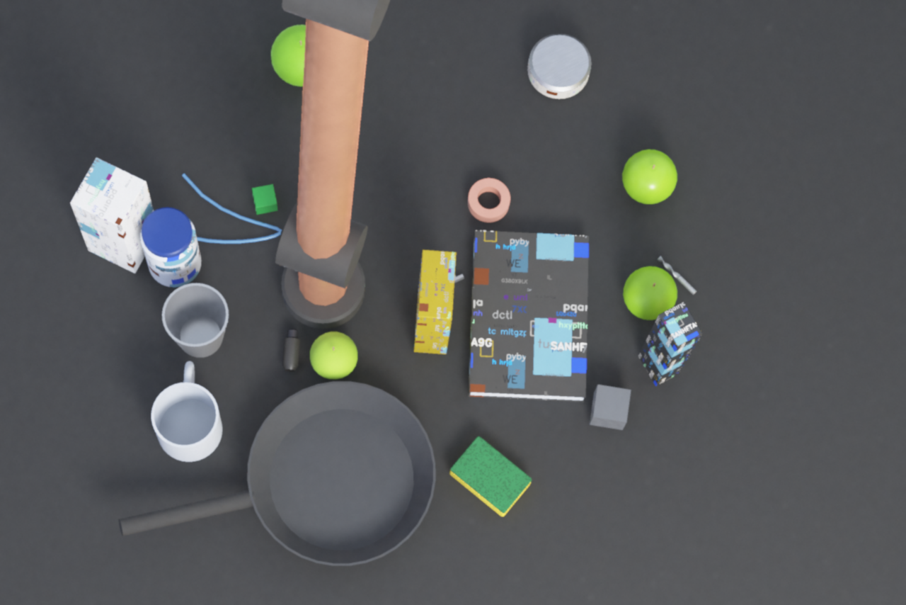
<question>At what distance from the camera does the spot at pixel <296, 103> appear?
[1] 17.7 feet
[2] 9.5 feet</question>
<answer>2</answer>
<question>Let me know the depth of the spot at pixel <540, 295>.
[1] 9.2 feet
[2] 6.1 feet</question>
<answer>1</answer>
<question>Give me the range from the camera to the pan at <329, 476>.
[1] 9.0 feet
[2] 35.9 feet
[3] 18.0 feet</question>
<answer>1</answer>
<question>What's the depth of the can at <559, 66> in this frame?
[1] 6.4 feet
[2] 9.5 feet</question>
<answer>2</answer>
<question>How far are the cube at <265, 199> and the pan at <329, 476> from each other?
[1] 1.2 feet
[2] 0.6 feet</question>
<answer>1</answer>
<question>How far is the spot at pixel <626, 310> from where the picture was taken?
[1] 9.3 feet
[2] 5.5 feet
[3] 26.6 feet
[4] 15.8 feet</question>
<answer>1</answer>
